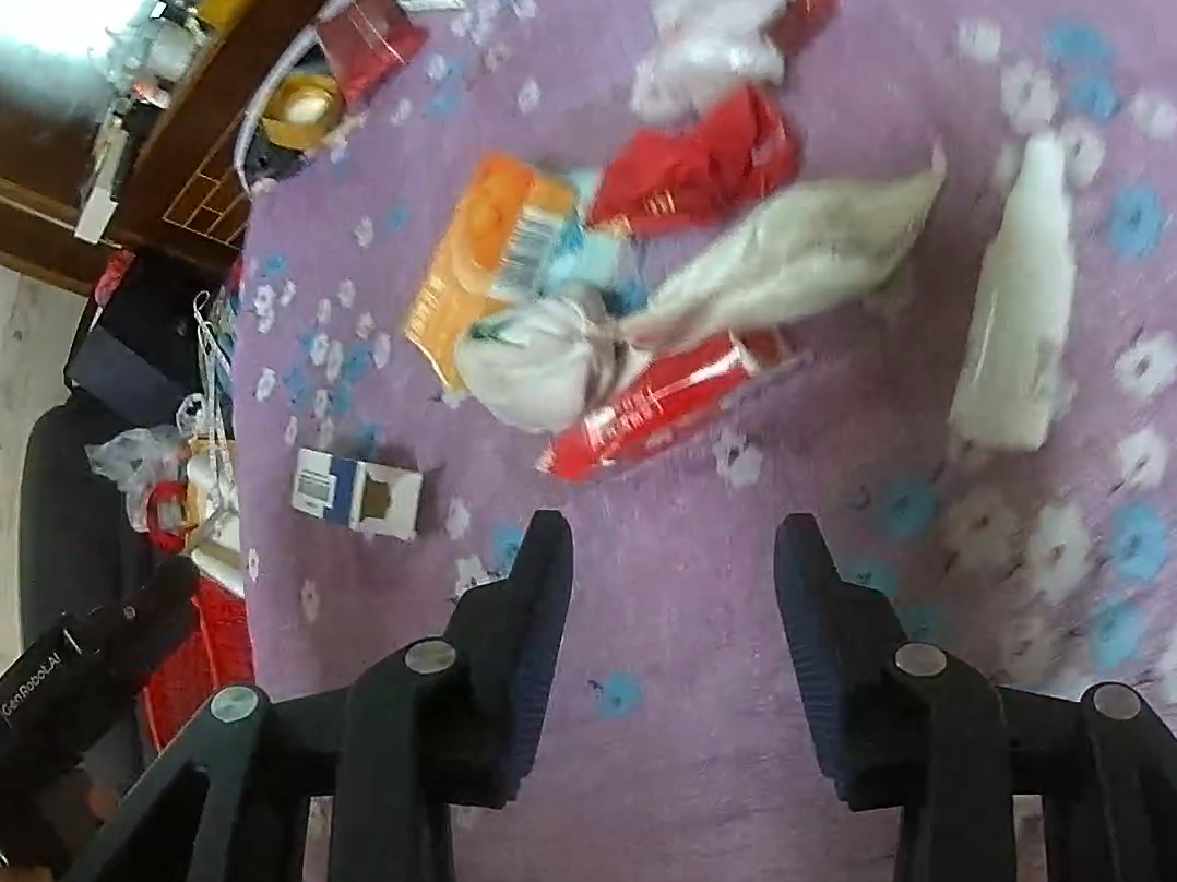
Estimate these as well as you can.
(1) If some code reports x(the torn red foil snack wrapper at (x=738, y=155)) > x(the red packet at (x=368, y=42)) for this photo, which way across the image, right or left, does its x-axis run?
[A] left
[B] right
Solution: [B] right
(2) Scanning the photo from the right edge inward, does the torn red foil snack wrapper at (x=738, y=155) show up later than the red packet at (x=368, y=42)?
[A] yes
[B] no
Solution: [B] no
